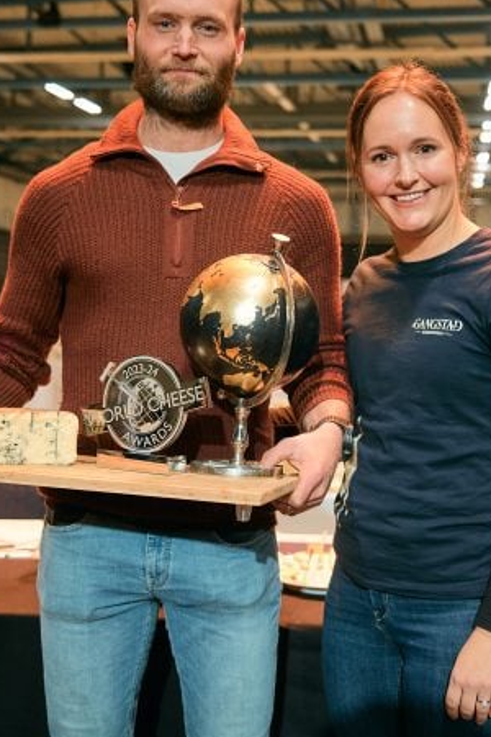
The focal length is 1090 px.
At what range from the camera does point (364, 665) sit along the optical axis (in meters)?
1.68

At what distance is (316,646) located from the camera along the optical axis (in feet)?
7.00

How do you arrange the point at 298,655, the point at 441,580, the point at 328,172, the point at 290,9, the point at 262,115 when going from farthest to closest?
1. the point at 328,172
2. the point at 262,115
3. the point at 290,9
4. the point at 298,655
5. the point at 441,580

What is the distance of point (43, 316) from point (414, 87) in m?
0.74

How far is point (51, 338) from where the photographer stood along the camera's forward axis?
1.97 meters

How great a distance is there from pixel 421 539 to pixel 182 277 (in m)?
0.57

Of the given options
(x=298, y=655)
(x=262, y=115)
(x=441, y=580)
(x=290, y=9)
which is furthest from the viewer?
(x=262, y=115)

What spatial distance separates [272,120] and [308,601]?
1403 cm

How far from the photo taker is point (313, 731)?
85.0 inches

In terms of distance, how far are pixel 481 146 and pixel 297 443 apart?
51.6 feet

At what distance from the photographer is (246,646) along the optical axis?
5.63 ft

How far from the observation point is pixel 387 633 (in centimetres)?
166

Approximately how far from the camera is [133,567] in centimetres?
173

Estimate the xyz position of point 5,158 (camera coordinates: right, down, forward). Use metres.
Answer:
(-4.78, -4.19, 21.74)

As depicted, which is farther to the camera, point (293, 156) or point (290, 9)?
point (293, 156)

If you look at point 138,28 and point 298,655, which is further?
point 298,655

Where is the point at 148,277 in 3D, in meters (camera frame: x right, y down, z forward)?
(-0.16, -0.15, 1.79)

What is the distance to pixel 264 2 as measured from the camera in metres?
12.0

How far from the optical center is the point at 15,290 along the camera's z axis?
1911mm

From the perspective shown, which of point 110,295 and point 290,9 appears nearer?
point 110,295

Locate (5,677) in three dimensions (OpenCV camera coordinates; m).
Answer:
(-0.49, 0.63, 2.20)

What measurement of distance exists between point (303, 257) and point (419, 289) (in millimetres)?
279

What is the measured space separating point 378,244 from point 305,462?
20.2 metres
